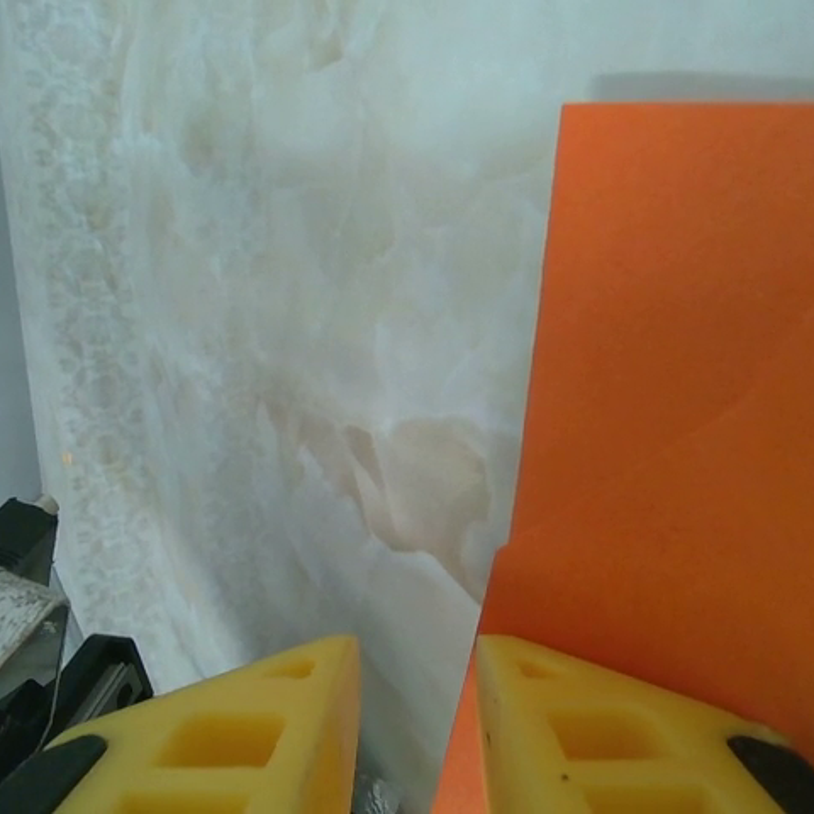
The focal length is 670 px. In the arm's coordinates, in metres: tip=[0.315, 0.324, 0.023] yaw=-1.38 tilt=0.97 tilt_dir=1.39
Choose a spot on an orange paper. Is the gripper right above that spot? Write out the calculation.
Orange paper: at (738, 424)
Spot straight below the gripper: (493, 637)
Gap right in the picture: about 0.039 m
Gap up in the picture: about 0.038 m
Picture right, in the arm's axes = (cos(yaw), sin(yaw)) = (cos(-1.38), sin(-1.38)) = (0.190, -0.982)
Picture up, in the arm's axes = (-sin(yaw), cos(yaw)) = (0.982, 0.190)
Move = gap right * picture right + gap up * picture up = 0.039 * (0.190, -0.982) + 0.038 * (0.982, 0.190) = (0.045, -0.031) m
New position = tip + move = (0.315, 0.324) + (0.045, -0.031) = (0.360, 0.293) m
Length of the move = sqrt(0.045^2 + (-0.031)^2) = 0.055 m
Lined up (within 0.02 m)? 0.055 >= 0.02, so no
